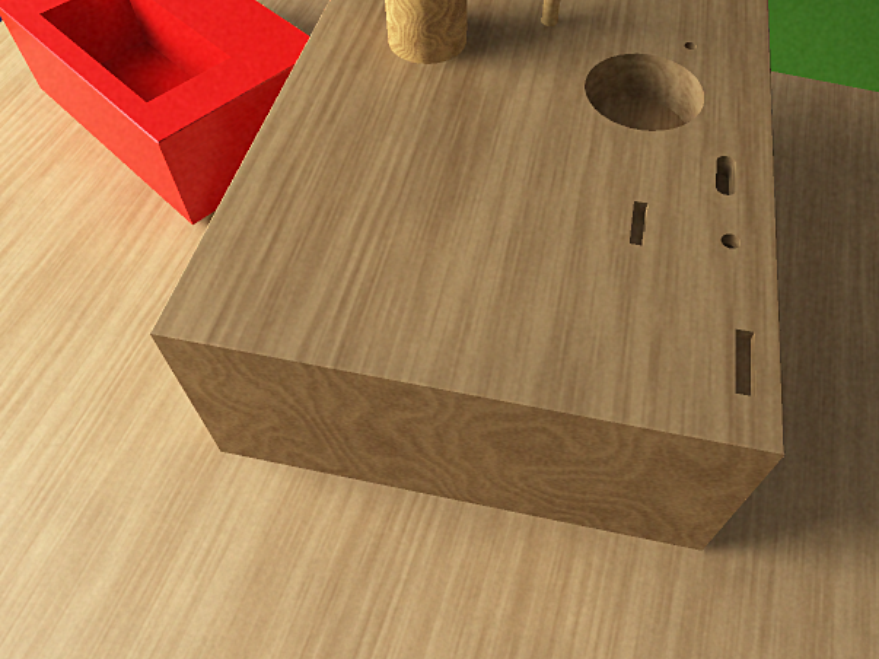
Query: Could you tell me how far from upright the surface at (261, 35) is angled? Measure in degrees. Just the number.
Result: 90
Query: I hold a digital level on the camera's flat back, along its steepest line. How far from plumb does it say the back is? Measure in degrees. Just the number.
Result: 56
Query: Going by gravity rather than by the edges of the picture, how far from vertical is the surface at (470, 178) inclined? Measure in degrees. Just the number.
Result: 90
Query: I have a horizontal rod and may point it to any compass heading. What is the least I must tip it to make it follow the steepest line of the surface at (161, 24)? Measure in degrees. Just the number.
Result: 90
